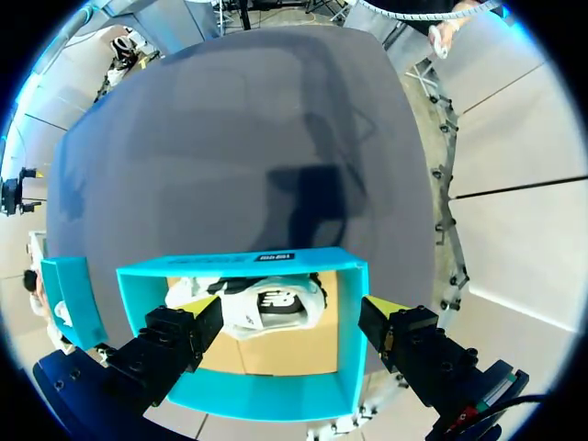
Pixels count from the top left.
What's the depth of the surface at <398, 181> in this frame (millimeters)? No need to be exact. 348
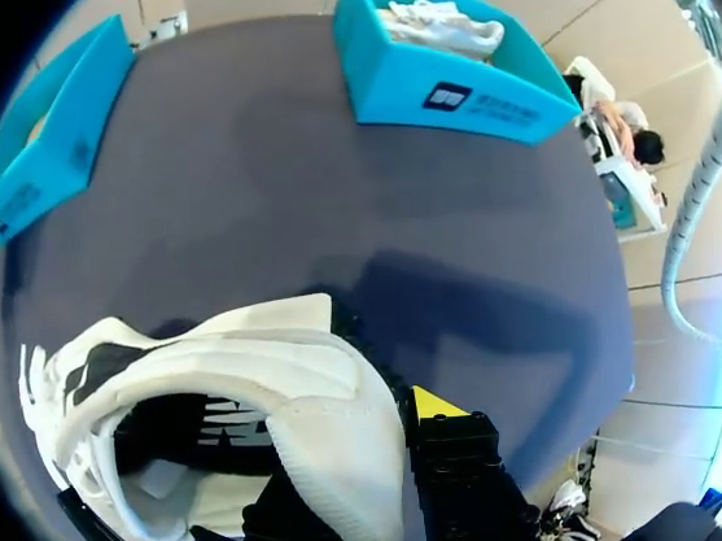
What's the depth of the surface at <465, 88> in this frame (millimeters)? No need to be exact. 271
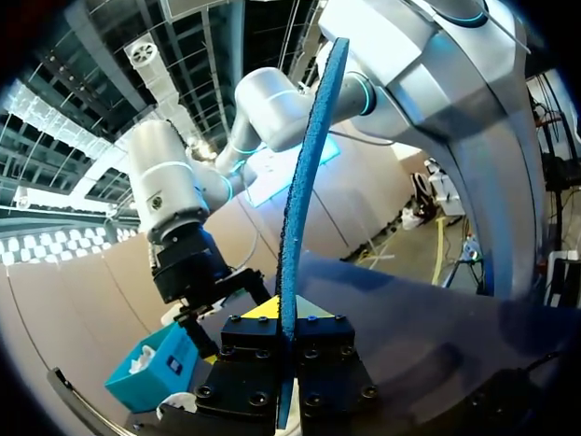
What's the depth of the insole at <307, 188> in this frame (millimeters)? No need to be exact. 72
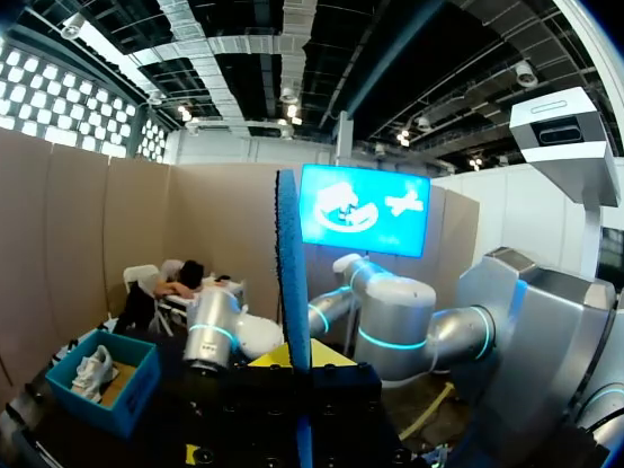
What's the depth of the teal shoebox at <135, 397> in this frame (millimeters)? No need to be exact. 435
